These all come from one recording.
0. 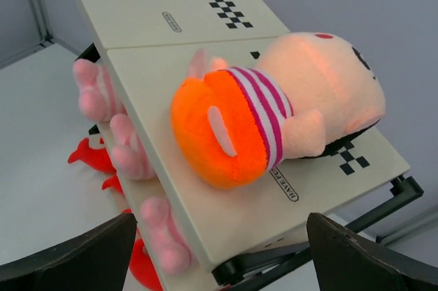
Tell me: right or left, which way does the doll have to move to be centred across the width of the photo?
left
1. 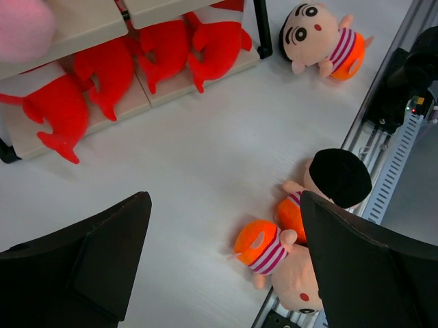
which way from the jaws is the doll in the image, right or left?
right
